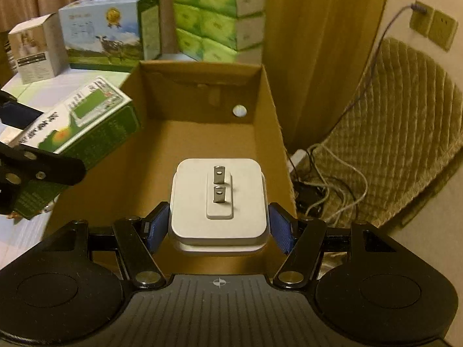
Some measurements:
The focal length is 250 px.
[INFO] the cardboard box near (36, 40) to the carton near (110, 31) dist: 25 cm
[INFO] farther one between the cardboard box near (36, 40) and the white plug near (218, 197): the cardboard box
